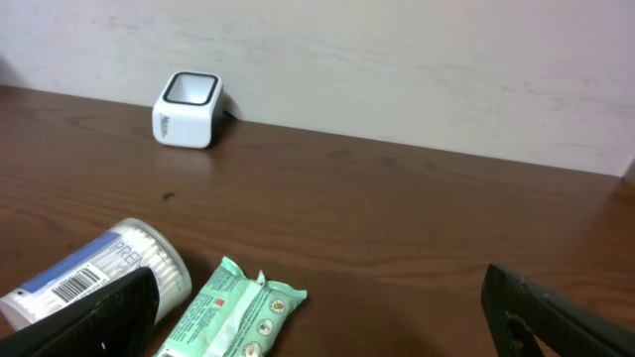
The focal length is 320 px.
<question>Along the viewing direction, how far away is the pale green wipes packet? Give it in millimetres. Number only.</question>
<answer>225</answer>
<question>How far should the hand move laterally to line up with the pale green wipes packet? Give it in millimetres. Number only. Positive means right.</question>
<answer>-61</answer>
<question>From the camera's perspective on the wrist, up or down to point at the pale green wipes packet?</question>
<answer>down</answer>
